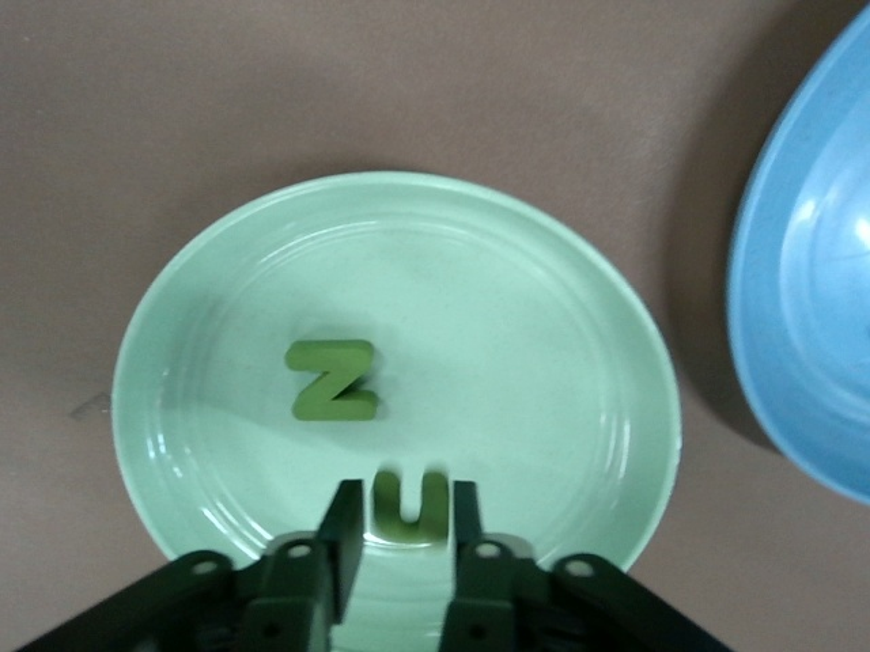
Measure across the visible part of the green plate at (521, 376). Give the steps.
True span ≈ 18.1 cm
Opposite edges: (117, 367), (672, 371)
Span in pixels = √((672 − 117)² + (371 − 367)²) = 555 px
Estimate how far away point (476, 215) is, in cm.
16.5
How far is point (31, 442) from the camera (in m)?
0.218
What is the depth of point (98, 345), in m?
0.202
